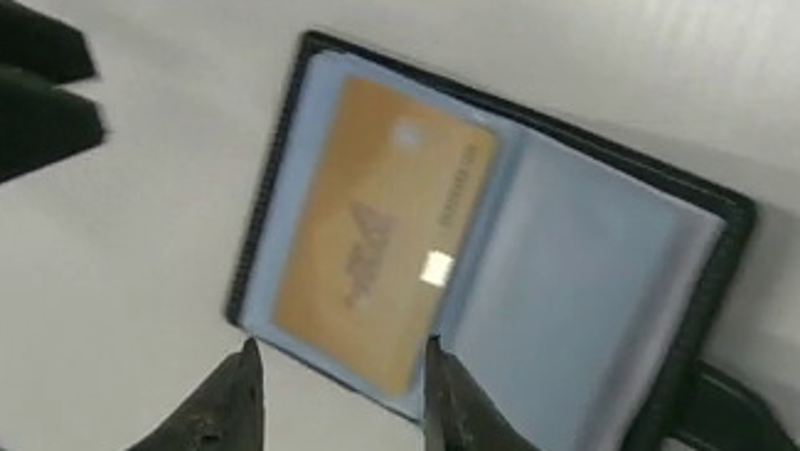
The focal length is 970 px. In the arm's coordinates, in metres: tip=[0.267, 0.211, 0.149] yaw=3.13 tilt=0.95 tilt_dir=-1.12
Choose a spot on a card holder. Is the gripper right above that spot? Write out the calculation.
Card holder: at (599, 260)
Going straight down, the gripper lands at: (624, 294)
Offset right in the picture ~ -0.007 m
Offset up in the picture ~ 0.009 m
Picture right, in the arm's axes = (cos(yaw), sin(yaw)) = (cos(3.13), sin(3.13)) = (-1.000, 0.012)
Picture up, in the arm's axes = (-sin(yaw), cos(yaw)) = (-0.012, -1.000)
Move = offset right * picture right + offset up * picture up = -0.007 * (-1.000, 0.012) + 0.009 * (-0.012, -1.000) = (0.007, -0.009) m
Target = tip + move = (0.267, 0.211) + (0.007, -0.009) = (0.274, 0.202) m
Length of the move = sqrt(0.007**2 + (-0.009)**2) = 0.011 m
Lined up (within 0.02 m)? 0.011 < 0.02, so yes
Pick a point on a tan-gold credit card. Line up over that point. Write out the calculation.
Tan-gold credit card: at (402, 168)
Going straight down, the gripper lands at: (624, 294)
Offset right in the picture ~ -0.064 m
Offset up in the picture ~ 0.035 m
Picture right, in the arm's axes = (cos(yaw), sin(yaw)) = (cos(3.13), sin(3.13)) = (-1.000, 0.012)
Picture up, in the arm's axes = (-sin(yaw), cos(yaw)) = (-0.012, -1.000)
Move = offset right * picture right + offset up * picture up = -0.064 * (-1.000, 0.012) + 0.035 * (-0.012, -1.000) = (0.064, -0.036) m
Target = tip + move = (0.267, 0.211) + (0.064, -0.036) = (0.331, 0.175) m
Length of the move = sqrt(0.064**2 + (-0.036)**2) = 0.073 m
Already lined up (within 0.02 m)? 0.073 >= 0.02, so no
